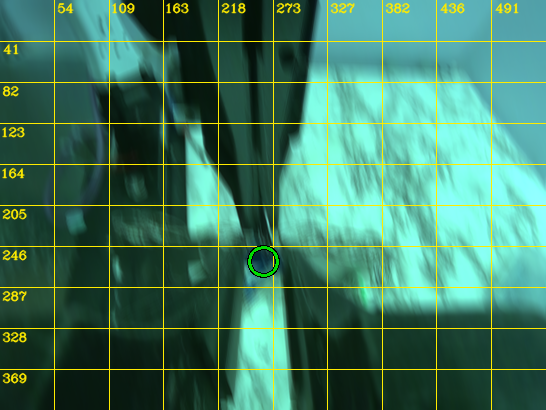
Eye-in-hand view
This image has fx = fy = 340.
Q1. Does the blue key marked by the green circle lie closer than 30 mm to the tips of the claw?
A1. Yes.

